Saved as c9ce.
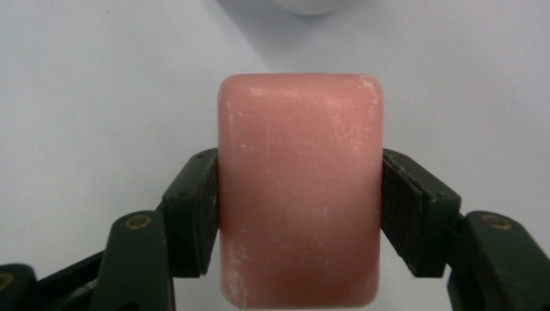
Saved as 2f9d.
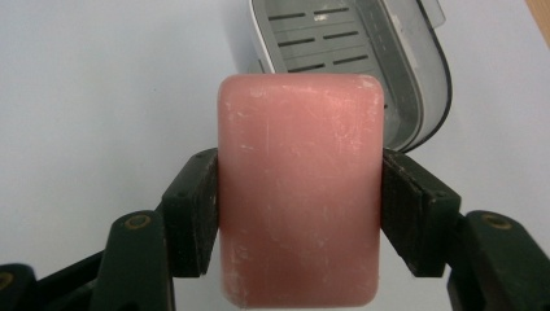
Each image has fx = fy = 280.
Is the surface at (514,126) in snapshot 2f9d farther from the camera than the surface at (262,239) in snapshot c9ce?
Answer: yes
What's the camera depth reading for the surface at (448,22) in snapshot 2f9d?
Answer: 204 millimeters
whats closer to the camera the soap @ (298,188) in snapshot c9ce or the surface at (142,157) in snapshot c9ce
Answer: the soap @ (298,188) in snapshot c9ce
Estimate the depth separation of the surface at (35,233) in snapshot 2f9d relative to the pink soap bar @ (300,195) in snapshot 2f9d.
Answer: 102 millimeters
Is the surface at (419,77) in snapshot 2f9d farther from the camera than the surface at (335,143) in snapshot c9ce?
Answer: yes
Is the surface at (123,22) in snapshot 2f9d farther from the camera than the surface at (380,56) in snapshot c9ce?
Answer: yes
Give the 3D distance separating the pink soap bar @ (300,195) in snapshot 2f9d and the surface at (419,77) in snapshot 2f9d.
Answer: 145 millimeters
